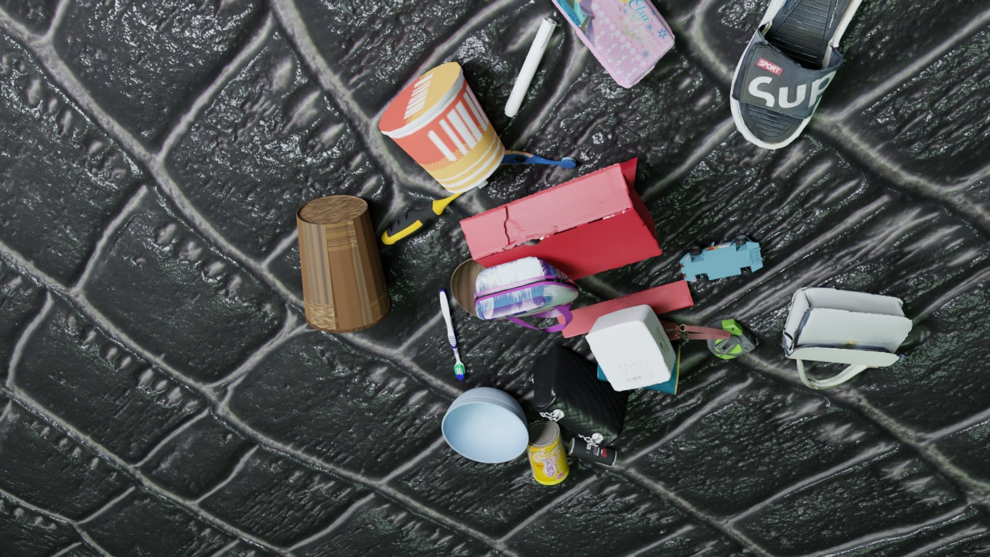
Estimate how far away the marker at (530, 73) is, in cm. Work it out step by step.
Edge pixels: (552, 16), (508, 116)
True size across the view ≈ 13.5 cm
Size in pixels = √((552 − 508)² + (116 − 16)²) = 109 px
Focal length ≈ 710 px
Depth = focal length × true size / size in pixels = 710 × 13.5 / 109 = 87.9 cm
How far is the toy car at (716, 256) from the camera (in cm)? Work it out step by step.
Edge pixels: (680, 270), (760, 250)
True size across the view ≈ 11.6 cm
Size in pixels = √((760 − 680)² + (270 − 250)²) = 82 px
Depth = focal length × true size / size in pixels = 710 × 11.6 / 82 = 100.4 cm
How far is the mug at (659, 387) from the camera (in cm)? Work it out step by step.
Edge pixels: (596, 366), (679, 370)
True size across the view ≈ 12.9 cm
Size in pixels = √((679 − 596)² + (370 − 366)²) = 83 px
Depth = focal length × true size / size in pixels = 710 × 12.9 / 83 = 110.3 cm
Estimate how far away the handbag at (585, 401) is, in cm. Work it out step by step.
Edge pixels: (533, 366), (623, 424)
True size across the view ≈ 17.2 cm
Size in pixels = √((623 − 533)² + (424 − 366)²) = 107 px
Depth = focal length × true size / size in pixels = 710 × 17.2 / 107 = 114.1 cm
